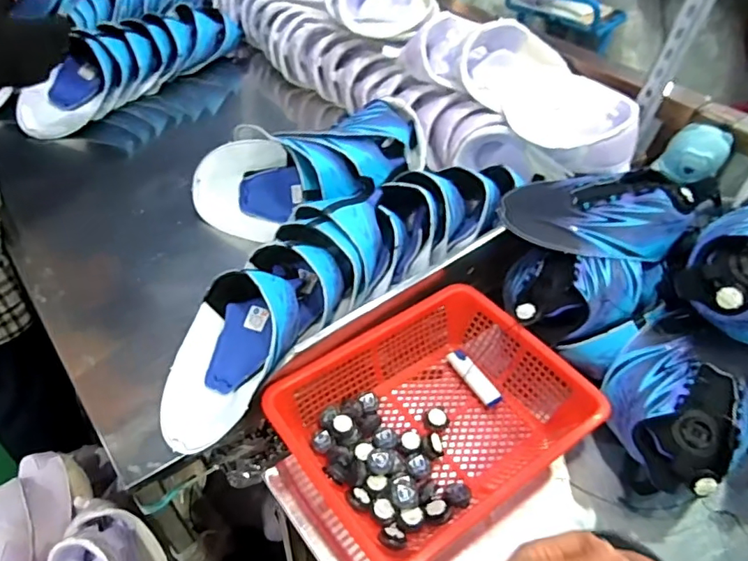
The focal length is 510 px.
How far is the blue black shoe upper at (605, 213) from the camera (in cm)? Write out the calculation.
Edge pixels: (499, 211), (711, 211)
True size ≈ 26.0 cm
Size in pixels = 711 − 499 = 212 px
Distance = focal length × true size ÷ size in pixels = 510 × 26.0 ÷ 212 = 62.5 cm
